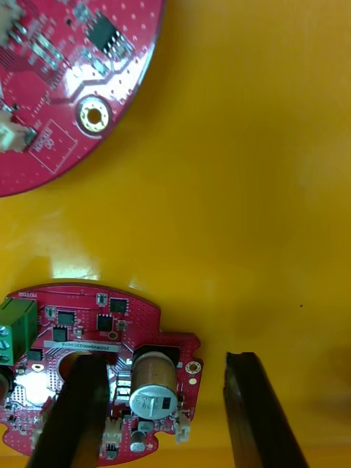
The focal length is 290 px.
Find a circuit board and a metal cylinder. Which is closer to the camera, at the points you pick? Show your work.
Circuit board: at (61, 82), depth ≈ 5.8 cm
Metal cylinder: at (153, 382), depth ≈ 9.2 cm
Comparison: 5.8 < 9.2
Closer to the camera: circuit board
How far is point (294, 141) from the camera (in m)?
0.077
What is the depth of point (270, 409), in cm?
7.7
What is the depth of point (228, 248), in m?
0.092
